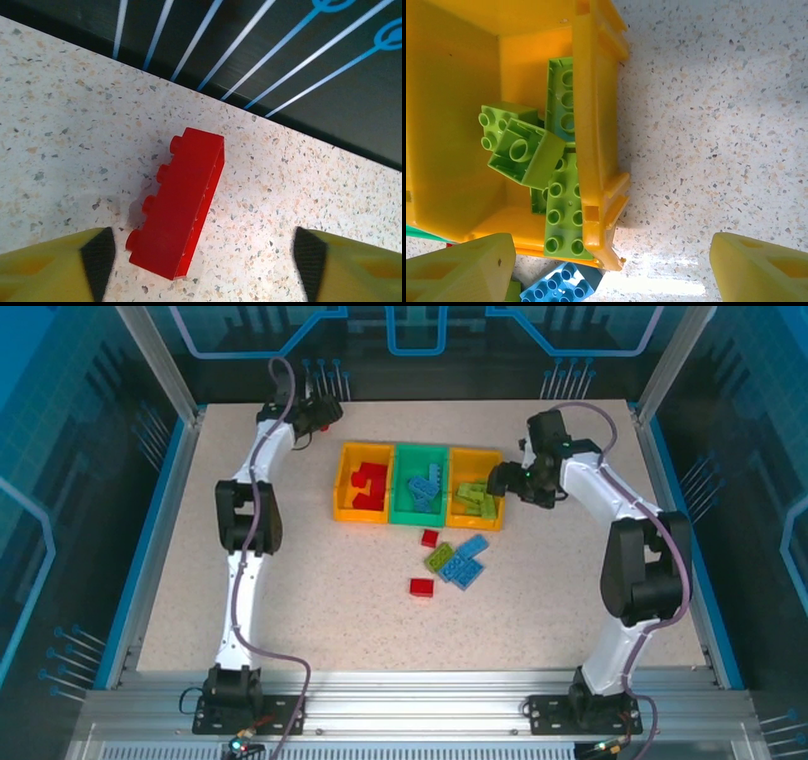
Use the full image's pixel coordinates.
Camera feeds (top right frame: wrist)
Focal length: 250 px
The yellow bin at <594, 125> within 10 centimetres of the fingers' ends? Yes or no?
Yes

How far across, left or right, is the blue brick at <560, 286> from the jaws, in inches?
Left: 1.5 inches

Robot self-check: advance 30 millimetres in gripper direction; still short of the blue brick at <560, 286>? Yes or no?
Yes

